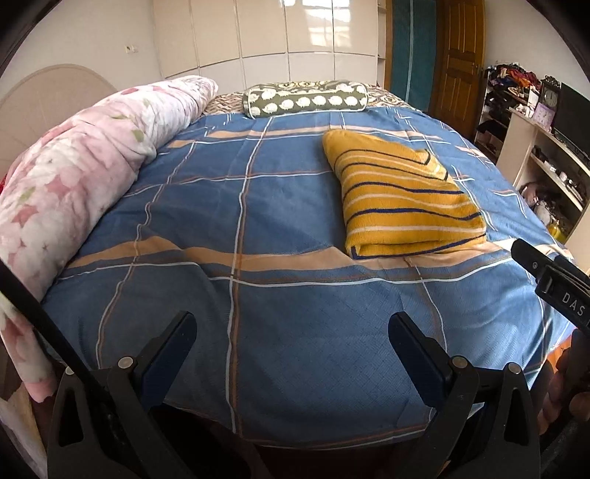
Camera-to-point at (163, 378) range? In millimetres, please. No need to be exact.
66 millimeters.

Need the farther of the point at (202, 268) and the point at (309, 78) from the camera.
The point at (309, 78).

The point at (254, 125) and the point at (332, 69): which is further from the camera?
The point at (332, 69).

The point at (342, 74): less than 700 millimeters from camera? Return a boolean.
False

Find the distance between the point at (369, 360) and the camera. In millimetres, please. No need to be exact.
183 millimeters.

